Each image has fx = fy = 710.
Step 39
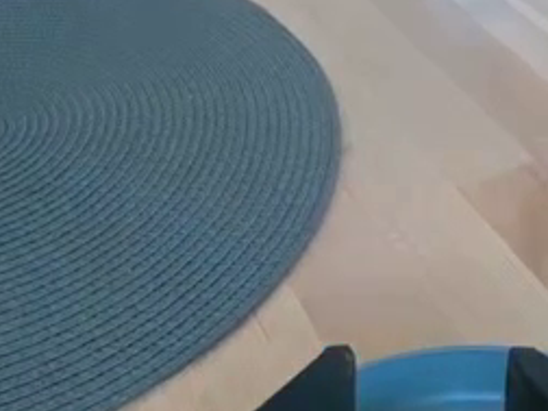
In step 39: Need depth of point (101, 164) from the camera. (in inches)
The camera is 13.8 inches from point (101, 164).
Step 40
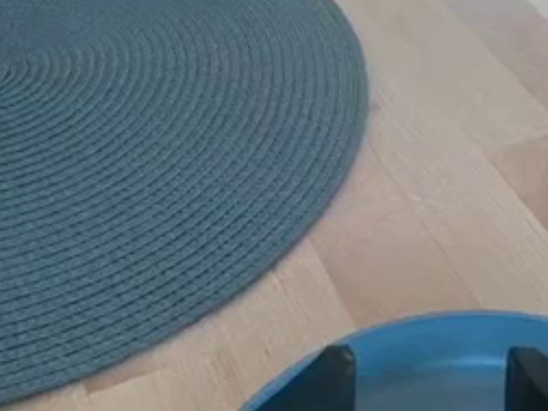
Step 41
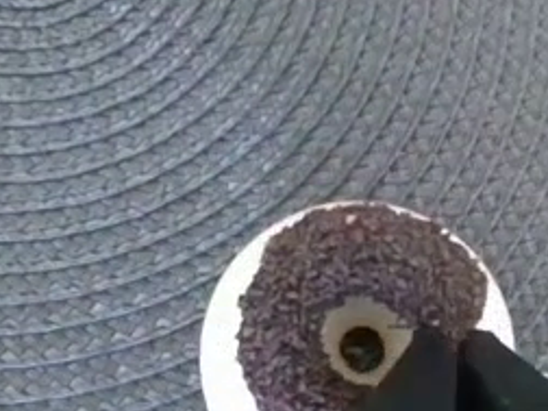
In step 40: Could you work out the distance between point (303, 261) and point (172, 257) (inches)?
It's about 2.0 inches.
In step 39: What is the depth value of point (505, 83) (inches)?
It's about 15.1 inches away.
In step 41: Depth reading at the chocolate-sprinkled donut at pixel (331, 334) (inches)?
I'd say 4.5 inches.
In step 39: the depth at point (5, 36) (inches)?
17.6 inches.
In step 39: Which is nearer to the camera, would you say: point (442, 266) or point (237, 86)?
I'd say point (442, 266).
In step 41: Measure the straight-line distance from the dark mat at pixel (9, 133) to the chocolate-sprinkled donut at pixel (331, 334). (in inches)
Looks like 2.8 inches.
